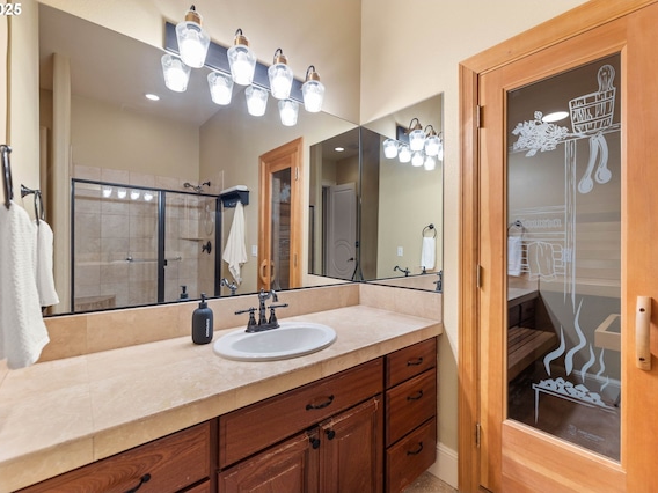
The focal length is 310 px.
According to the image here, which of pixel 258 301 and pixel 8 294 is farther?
pixel 258 301

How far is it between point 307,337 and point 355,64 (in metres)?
1.87

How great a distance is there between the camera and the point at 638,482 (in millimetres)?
1075

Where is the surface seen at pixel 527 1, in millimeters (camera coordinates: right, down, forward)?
(898, -1104, 1355)

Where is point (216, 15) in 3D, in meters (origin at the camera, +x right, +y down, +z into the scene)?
(-0.55, -1.13, 1.52)

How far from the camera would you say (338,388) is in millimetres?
1191

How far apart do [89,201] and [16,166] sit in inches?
10.4

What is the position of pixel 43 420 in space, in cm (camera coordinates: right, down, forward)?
(-69, 42, 77)

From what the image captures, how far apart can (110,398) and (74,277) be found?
599 mm

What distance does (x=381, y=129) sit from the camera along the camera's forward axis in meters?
2.10

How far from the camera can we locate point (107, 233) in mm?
1270

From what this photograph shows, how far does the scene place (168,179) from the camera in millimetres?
1420

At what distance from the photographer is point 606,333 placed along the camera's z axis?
1183mm

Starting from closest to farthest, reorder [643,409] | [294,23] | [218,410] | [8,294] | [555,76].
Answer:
1. [8,294]
2. [218,410]
3. [643,409]
4. [555,76]
5. [294,23]

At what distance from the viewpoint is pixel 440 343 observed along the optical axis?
5.47 ft

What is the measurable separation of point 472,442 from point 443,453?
201 millimetres

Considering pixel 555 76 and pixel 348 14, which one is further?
pixel 348 14

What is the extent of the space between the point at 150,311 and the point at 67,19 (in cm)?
116

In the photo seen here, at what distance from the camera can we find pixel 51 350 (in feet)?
3.77

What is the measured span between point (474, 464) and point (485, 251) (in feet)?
3.50

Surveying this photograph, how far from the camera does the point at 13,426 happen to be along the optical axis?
74 cm

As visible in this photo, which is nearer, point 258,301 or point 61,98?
point 61,98

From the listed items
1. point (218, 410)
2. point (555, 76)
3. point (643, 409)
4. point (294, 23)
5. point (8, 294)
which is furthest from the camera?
point (294, 23)
